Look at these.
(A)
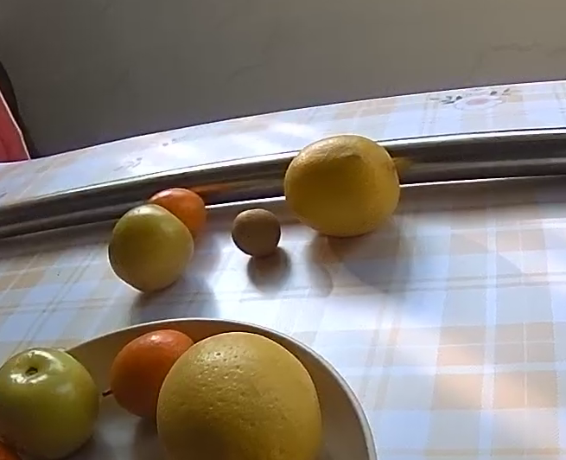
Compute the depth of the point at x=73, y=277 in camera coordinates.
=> 0.5 m
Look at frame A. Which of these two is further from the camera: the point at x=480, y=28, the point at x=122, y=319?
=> The point at x=480, y=28
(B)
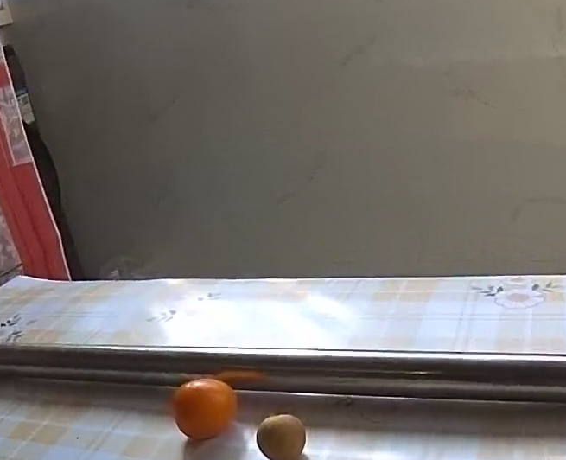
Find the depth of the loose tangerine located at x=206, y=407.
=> 0.4 m
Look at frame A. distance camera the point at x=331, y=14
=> 1.7 m
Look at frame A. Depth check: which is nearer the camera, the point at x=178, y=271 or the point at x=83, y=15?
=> The point at x=178, y=271
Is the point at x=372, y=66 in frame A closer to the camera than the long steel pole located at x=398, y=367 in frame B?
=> No
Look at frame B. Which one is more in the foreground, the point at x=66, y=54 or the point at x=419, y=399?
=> The point at x=419, y=399
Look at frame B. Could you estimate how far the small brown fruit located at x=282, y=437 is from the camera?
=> 0.4 m
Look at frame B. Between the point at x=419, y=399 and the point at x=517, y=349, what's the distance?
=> 0.1 m
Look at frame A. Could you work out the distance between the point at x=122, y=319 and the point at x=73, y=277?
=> 0.1 m
